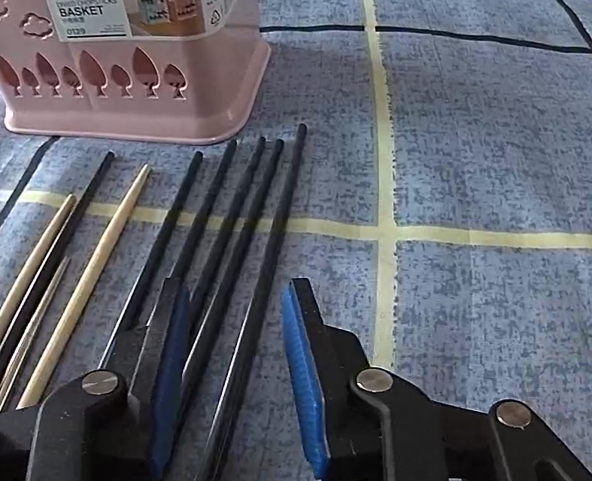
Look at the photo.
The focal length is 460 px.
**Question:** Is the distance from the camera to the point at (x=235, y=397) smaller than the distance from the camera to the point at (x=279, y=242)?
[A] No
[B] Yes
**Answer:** B

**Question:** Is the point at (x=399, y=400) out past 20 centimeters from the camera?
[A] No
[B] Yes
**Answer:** A

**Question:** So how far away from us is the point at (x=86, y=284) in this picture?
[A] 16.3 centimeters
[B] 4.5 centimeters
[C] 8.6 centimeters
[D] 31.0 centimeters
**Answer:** A

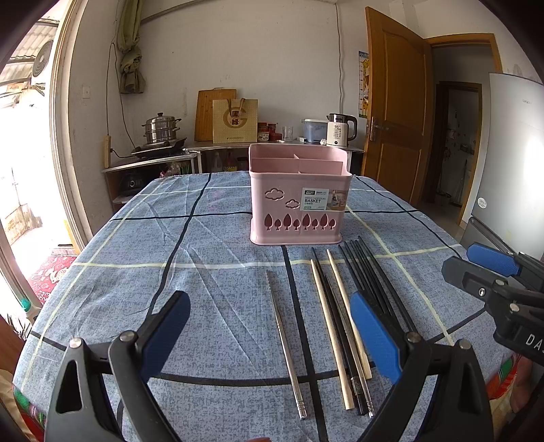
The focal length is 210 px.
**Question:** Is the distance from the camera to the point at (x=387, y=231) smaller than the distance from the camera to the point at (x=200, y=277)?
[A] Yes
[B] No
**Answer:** B

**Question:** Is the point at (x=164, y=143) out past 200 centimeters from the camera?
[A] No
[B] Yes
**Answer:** A

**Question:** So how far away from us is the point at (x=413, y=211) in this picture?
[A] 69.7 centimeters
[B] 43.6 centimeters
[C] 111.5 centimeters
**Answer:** B

